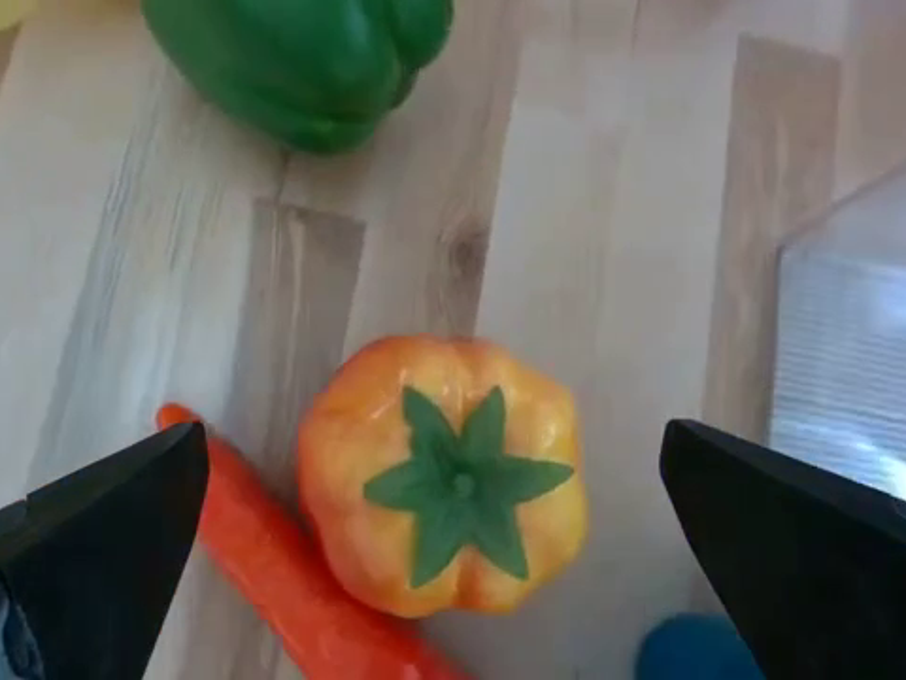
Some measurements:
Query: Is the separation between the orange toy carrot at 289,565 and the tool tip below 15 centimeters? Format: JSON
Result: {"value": true}
